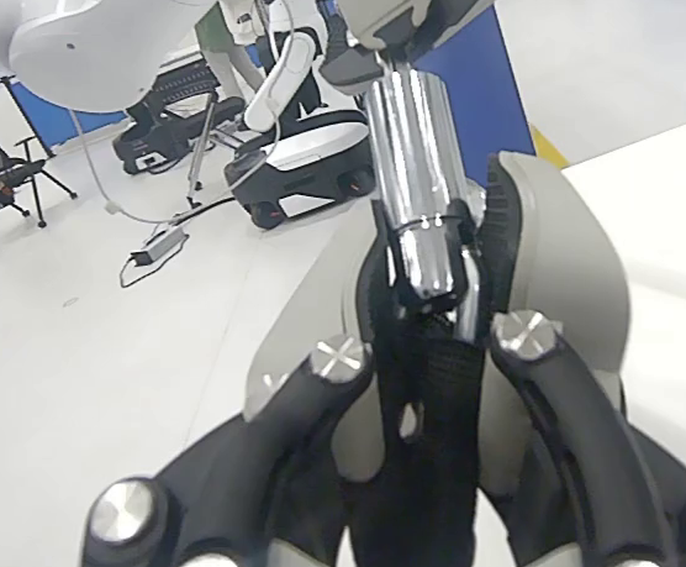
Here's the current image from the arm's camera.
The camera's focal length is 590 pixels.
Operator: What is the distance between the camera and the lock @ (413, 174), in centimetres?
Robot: About 11.2 centimetres from the camera.
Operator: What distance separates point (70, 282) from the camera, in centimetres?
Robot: Point (70, 282) sits about 347.5 centimetres away.
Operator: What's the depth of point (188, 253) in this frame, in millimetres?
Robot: It's roughly 3240 millimetres from the lens.
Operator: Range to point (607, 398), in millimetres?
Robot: Estimated at 77 millimetres.
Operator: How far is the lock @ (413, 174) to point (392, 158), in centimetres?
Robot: About 0.6 centimetres apart.
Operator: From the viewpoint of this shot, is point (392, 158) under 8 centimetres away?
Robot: No.
